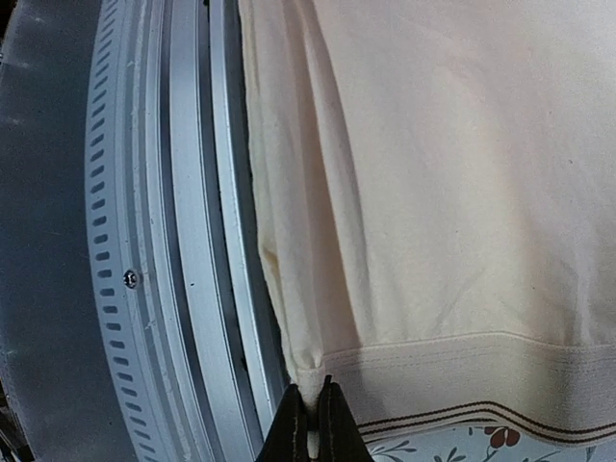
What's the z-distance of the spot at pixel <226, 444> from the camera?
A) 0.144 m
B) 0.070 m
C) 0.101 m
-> A
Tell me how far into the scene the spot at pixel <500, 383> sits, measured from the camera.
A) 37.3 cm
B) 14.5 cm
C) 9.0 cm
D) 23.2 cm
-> C
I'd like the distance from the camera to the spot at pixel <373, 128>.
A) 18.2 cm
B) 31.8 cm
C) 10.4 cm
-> C
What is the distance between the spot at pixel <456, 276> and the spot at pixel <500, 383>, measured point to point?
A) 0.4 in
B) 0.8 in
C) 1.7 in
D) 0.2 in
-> C
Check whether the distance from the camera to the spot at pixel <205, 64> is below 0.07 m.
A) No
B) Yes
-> A
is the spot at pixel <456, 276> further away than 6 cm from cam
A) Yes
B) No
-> A
